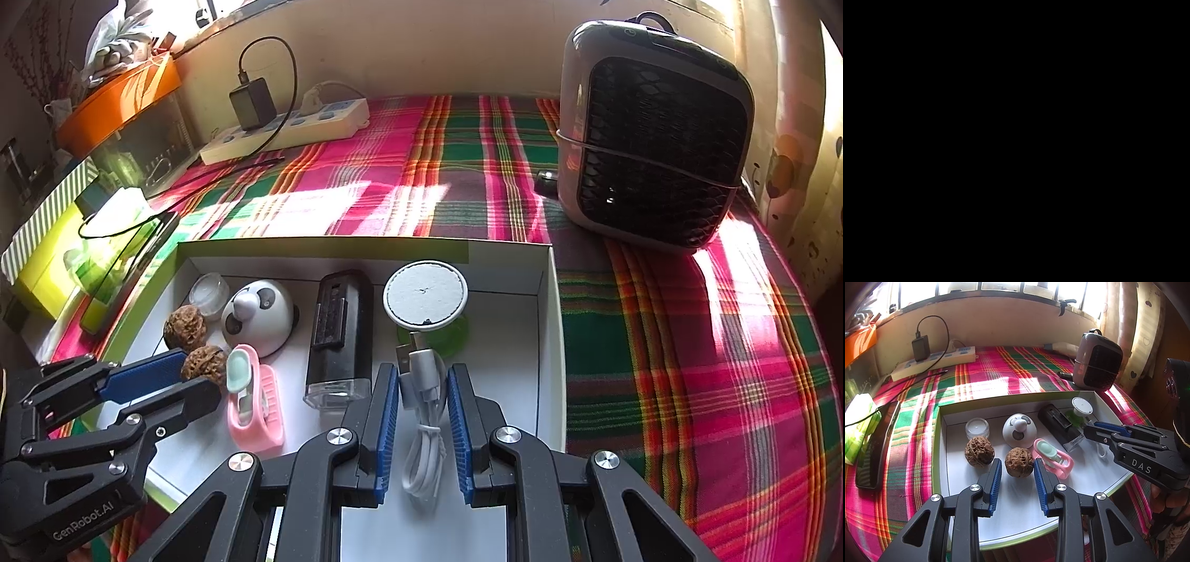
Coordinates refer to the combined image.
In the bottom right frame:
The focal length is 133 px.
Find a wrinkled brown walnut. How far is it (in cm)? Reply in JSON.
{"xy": [1019, 461], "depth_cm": 11.4}
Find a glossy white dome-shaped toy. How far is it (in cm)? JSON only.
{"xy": [1019, 430], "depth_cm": 14.4}
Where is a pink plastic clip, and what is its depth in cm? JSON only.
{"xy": [1055, 458], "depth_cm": 12.6}
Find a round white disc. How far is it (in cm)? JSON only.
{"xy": [1082, 405], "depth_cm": 17.0}
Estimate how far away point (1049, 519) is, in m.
0.10
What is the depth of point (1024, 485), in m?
0.12
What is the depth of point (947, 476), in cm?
11.8
